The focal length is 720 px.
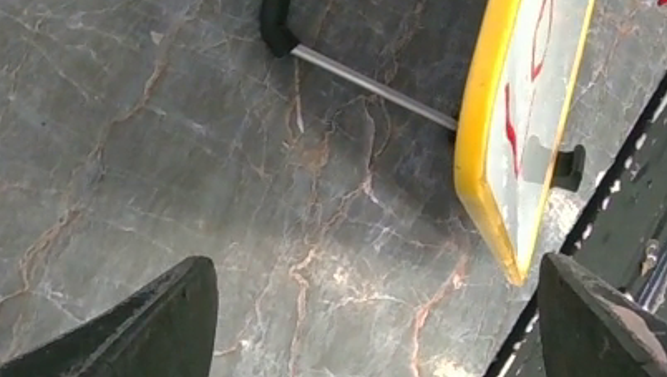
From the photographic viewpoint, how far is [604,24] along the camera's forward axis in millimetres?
381

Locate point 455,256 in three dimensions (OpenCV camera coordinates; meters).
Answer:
(0.057, 0.032, 0.331)

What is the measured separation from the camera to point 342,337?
0.303 meters

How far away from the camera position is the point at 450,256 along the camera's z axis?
0.331 metres

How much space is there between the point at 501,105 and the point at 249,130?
0.157 m

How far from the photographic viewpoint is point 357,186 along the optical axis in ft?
1.007

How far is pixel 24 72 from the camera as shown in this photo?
0.245m

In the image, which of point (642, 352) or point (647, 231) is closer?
point (642, 352)

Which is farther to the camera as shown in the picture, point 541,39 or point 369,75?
point 369,75

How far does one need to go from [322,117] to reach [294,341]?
9.2 cm

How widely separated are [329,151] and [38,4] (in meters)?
0.120

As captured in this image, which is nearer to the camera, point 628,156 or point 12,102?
point 12,102

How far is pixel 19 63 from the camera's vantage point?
24.4 cm

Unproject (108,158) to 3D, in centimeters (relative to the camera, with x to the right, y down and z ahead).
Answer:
(-7.8, -1.1, 25.8)

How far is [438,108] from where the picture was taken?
0.327 meters

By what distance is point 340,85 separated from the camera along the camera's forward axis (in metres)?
0.303

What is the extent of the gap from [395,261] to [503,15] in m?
0.193
